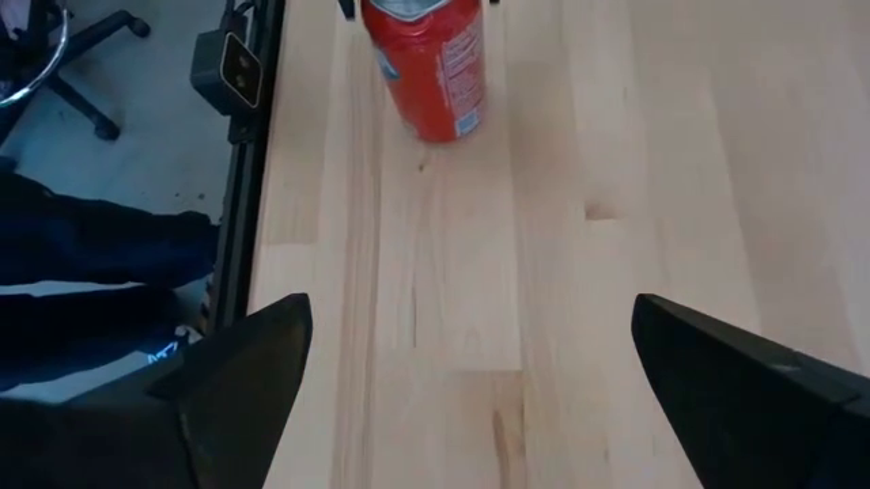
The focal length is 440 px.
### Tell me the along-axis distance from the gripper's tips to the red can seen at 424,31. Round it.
6 inches.

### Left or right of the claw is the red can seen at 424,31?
Looks like left.

